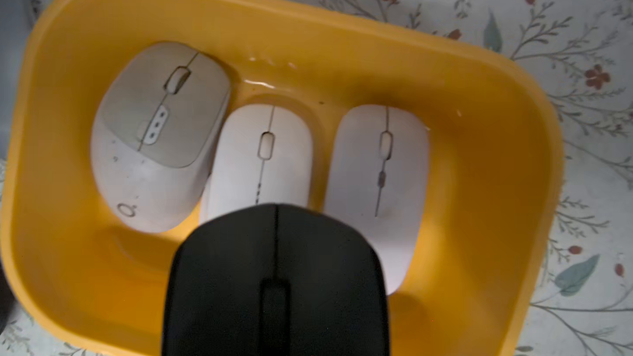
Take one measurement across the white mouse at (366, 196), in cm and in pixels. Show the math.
Real size ~ 5.7 cm
Edge pixels: (326, 190), (423, 206)
Size in pixels = sqrt((423 - 326)**2 + (206 - 190)**2) = 98 px
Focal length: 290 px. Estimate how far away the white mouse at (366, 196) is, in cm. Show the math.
Depth = focal length * real size / size in pixels = 290 * 5.7 / 98 = 16.9 cm
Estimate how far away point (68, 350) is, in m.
0.213
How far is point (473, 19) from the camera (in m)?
0.190
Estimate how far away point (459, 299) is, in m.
0.171
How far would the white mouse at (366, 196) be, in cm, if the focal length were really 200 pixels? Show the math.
Depth = focal length * real size / size in pixels = 200 * 5.7 / 98 = 11.6 cm
